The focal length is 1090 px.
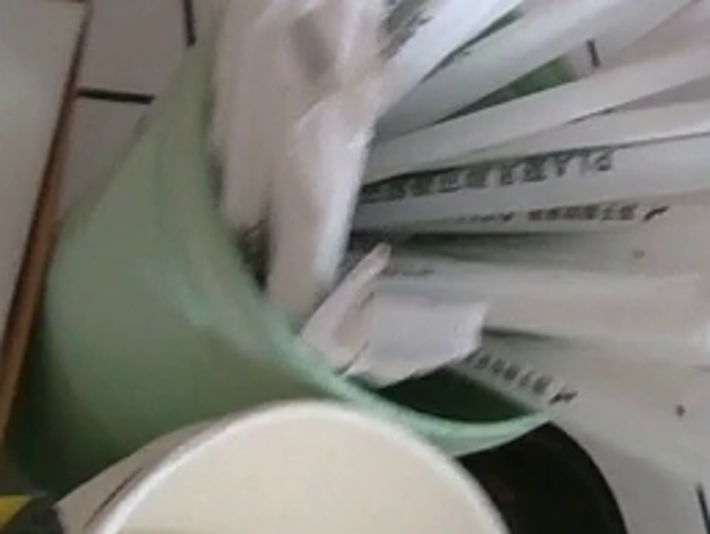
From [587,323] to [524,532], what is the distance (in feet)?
0.660

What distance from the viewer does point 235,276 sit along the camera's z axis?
0.624ft

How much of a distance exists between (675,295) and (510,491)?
21.3cm

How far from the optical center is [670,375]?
189mm

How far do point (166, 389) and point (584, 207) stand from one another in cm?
9.4

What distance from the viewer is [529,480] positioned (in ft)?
1.193

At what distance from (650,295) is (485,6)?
0.275 feet

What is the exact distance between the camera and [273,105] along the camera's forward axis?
0.153 metres

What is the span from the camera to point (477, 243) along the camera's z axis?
9.82 inches

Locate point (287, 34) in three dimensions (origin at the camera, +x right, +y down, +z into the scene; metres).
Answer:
(-0.009, -0.031, 0.143)

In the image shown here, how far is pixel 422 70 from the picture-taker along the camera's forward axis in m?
0.236

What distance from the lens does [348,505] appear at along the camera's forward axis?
8.12 inches

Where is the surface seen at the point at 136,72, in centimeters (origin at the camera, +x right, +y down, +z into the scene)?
(-7.4, -6.6, 37.2)

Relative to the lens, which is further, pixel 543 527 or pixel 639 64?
pixel 543 527

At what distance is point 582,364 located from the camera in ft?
0.667

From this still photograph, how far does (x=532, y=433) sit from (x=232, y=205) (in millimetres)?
198

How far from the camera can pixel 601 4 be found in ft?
0.731

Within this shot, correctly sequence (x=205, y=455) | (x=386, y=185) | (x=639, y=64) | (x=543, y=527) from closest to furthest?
(x=205, y=455) < (x=639, y=64) < (x=386, y=185) < (x=543, y=527)

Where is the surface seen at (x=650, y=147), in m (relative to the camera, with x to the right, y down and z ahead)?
(0.060, -0.024, 0.216)

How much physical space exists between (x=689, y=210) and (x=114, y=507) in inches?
4.74

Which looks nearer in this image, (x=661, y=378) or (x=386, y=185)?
(x=661, y=378)

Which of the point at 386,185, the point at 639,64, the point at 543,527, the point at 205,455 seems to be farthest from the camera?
the point at 543,527
